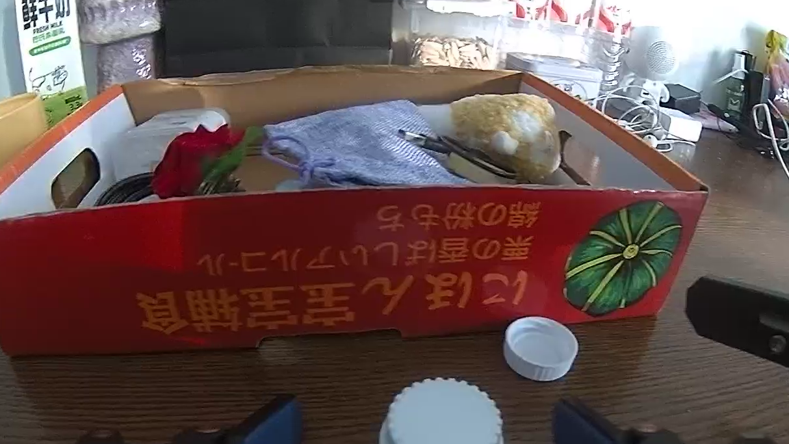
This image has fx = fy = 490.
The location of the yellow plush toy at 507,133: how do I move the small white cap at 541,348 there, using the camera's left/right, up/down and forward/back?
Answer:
0.2 centimetres to the left / 11.0 centimetres up / 6.8 centimetres forward
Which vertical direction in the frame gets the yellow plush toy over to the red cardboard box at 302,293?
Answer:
Down
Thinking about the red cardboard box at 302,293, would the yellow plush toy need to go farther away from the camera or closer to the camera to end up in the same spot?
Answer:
Closer
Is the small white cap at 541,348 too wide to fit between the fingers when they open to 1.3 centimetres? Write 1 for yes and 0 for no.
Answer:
1
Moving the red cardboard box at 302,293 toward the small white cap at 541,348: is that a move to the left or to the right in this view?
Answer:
Right
